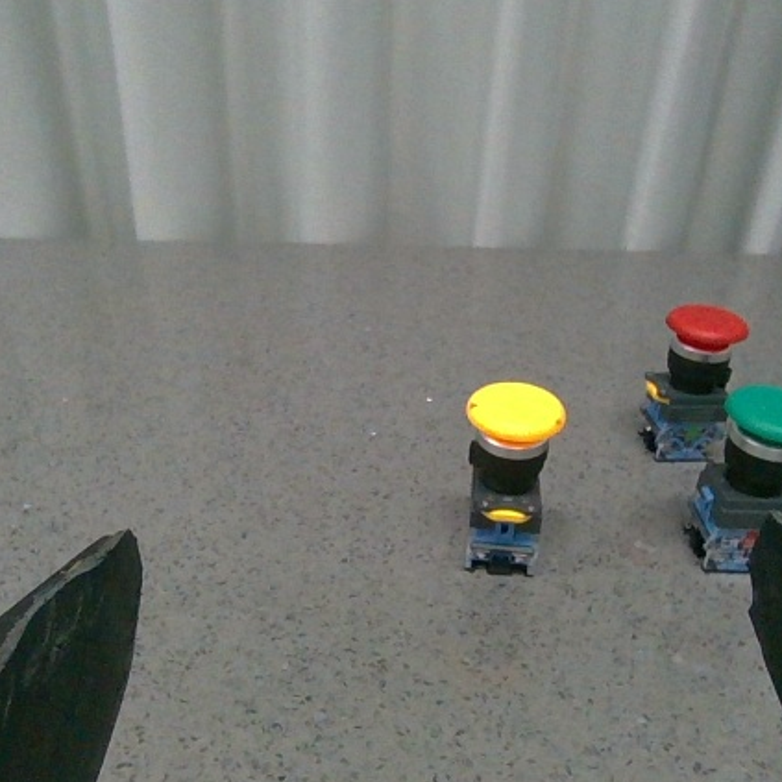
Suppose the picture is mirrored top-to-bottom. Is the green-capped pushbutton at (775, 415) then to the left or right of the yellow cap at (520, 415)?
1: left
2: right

2: right

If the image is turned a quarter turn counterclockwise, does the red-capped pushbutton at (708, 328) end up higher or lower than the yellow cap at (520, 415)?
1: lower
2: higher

2: higher

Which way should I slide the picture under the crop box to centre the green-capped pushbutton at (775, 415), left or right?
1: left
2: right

1: left

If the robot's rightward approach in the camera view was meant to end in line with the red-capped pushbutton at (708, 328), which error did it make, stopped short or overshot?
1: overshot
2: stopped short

2: stopped short

